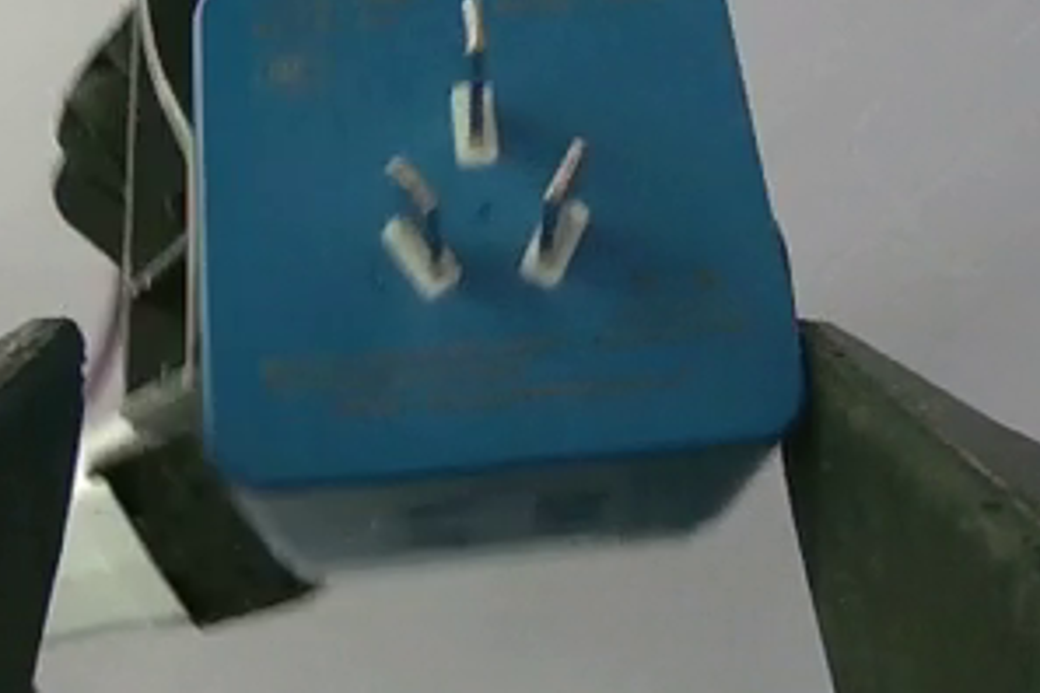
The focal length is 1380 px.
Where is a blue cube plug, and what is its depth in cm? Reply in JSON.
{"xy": [491, 288], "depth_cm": 13.8}
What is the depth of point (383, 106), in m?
0.147
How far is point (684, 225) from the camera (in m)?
0.140
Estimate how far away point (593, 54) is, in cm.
15.0
